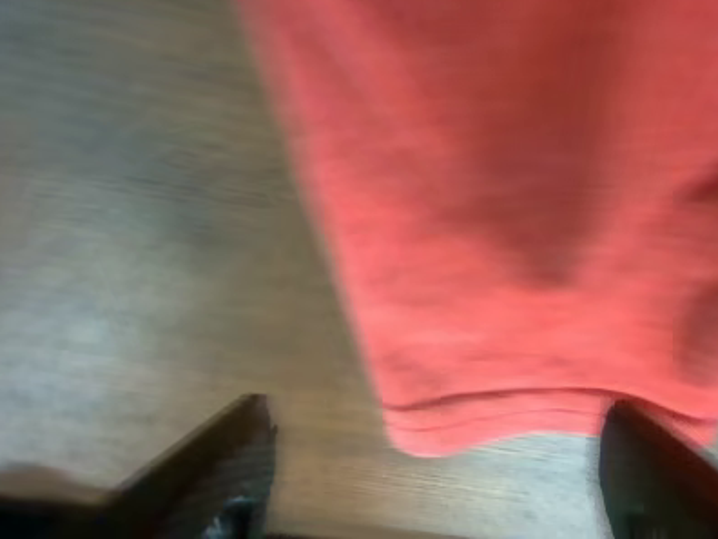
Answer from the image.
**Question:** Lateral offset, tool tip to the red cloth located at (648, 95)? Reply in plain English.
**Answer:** Taken left-right from the claw, the red cloth is located 2.9 centimetres to the right.

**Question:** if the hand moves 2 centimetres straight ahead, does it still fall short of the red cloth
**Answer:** No.

